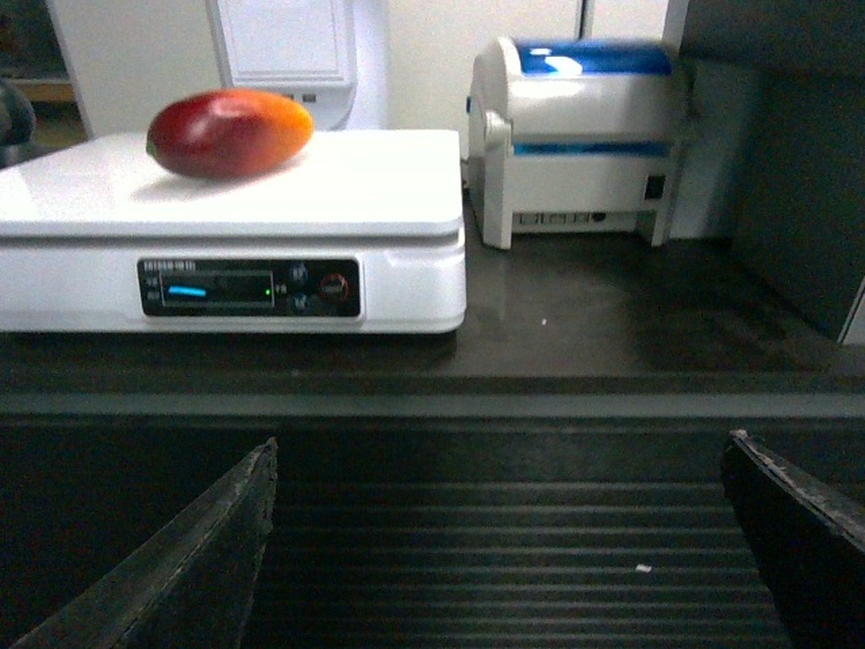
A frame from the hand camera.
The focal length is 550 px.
Estimate the actual length of the mango. (Unit: m)

It comes to about 0.115 m.

Does the mango measure less than 0.03 m from side to side?

No

